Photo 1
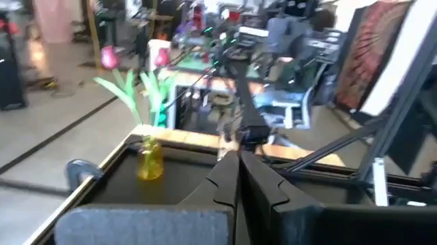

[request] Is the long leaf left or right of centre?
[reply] left
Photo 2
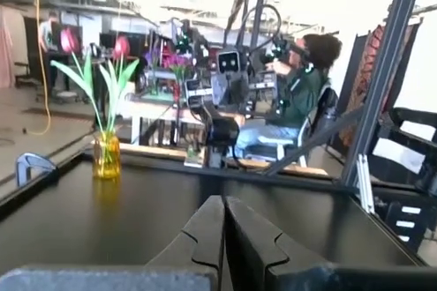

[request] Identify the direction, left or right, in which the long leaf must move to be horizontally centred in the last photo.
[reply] right
